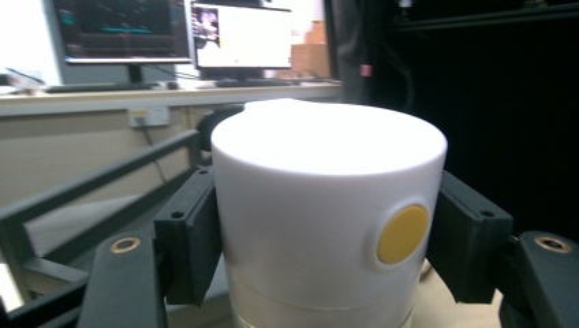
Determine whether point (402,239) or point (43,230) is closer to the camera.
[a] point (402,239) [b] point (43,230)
a

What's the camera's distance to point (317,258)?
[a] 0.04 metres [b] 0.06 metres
b

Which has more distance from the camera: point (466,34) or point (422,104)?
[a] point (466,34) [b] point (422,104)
b

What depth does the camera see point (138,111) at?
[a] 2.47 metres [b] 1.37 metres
b

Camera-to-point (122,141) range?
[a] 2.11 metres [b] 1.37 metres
b

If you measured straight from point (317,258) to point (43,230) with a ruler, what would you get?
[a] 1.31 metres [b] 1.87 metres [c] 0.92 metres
b

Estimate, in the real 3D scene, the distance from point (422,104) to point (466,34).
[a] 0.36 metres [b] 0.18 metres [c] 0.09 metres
a

